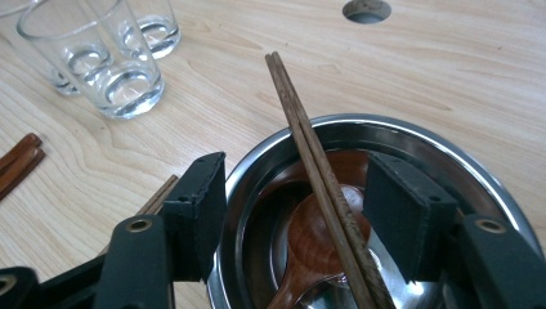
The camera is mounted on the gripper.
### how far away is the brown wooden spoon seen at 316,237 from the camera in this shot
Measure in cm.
14.4cm

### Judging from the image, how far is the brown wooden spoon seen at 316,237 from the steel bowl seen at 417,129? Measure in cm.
7.7cm

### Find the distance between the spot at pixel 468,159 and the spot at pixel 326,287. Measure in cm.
9.6cm

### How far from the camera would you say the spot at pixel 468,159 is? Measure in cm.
13.2cm

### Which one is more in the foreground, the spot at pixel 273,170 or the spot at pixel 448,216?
The spot at pixel 448,216

